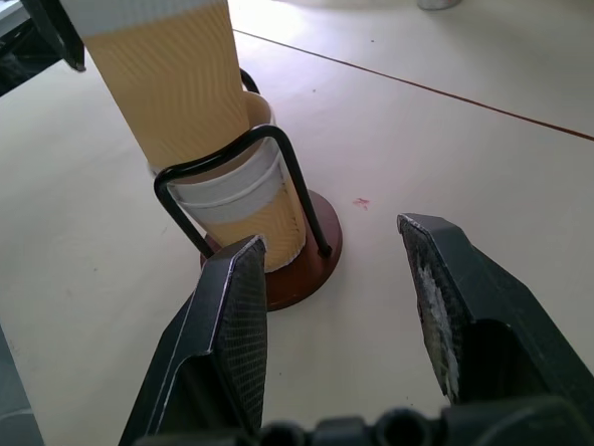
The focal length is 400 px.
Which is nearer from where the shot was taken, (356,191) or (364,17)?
(356,191)

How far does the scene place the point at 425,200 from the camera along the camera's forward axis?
276 mm

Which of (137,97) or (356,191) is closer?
(137,97)

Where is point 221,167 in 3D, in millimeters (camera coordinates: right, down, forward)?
(-35, -26, 183)

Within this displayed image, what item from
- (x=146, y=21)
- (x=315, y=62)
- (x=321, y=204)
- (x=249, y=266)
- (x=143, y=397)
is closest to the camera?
(x=143, y=397)

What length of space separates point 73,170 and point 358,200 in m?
0.28

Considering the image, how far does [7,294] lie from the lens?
0.987 ft

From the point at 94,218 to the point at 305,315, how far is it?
0.686 feet

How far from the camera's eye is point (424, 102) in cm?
34.3

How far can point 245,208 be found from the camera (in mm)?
204

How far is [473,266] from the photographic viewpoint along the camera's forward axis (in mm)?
69

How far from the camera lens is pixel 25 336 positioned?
0.896ft

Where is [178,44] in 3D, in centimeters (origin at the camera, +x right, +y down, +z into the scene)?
(-4.4, -6.7, 14.6)

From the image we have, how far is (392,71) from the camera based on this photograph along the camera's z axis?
0.39 m

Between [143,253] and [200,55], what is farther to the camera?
[143,253]

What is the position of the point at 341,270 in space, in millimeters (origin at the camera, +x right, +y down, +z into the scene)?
(28, 30, 254)

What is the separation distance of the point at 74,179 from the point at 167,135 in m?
0.26

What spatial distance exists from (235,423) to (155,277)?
232 millimetres

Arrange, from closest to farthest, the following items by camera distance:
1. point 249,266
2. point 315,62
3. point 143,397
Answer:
point 143,397, point 249,266, point 315,62

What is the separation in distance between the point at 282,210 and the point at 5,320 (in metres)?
0.23

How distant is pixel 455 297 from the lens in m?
0.07

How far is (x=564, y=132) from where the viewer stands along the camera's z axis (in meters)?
0.28

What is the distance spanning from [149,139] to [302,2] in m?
0.45
